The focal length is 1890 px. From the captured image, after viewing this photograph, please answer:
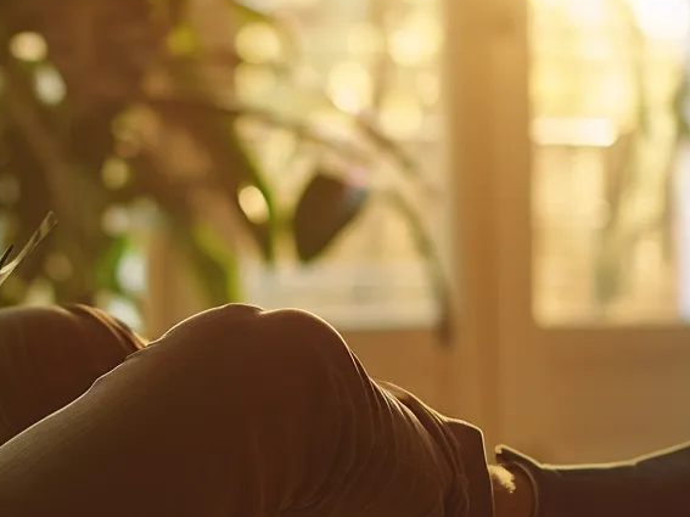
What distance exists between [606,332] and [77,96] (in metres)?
1.65

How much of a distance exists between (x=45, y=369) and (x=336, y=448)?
1.08 feet

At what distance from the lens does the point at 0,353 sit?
1.46m

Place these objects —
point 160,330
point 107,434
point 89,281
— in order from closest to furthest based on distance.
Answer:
1. point 107,434
2. point 89,281
3. point 160,330

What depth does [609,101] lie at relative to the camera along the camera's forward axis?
168 inches

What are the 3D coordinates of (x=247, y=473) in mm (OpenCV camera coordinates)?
(-59, 132, 1152)

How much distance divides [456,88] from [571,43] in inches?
13.2

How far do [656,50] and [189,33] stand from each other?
1.46 metres

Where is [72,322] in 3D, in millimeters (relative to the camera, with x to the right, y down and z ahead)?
(-213, 50, 1469)

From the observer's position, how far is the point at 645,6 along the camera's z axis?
4.32 metres

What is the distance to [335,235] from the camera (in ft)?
10.1

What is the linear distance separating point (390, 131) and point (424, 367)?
50 centimetres

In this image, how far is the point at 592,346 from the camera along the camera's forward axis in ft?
13.8

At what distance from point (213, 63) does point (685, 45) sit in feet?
5.05

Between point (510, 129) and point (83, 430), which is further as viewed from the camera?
point (510, 129)

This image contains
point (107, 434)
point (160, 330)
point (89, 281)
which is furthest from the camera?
point (160, 330)

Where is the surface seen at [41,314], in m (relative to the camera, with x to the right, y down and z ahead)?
(-0.24, 0.04, 1.47)

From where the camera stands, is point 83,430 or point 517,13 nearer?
point 83,430

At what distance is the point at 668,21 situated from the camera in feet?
14.3

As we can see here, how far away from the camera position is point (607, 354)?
4.21 m

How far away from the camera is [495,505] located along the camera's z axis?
4.74ft

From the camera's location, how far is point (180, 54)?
123 inches

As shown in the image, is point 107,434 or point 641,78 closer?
point 107,434
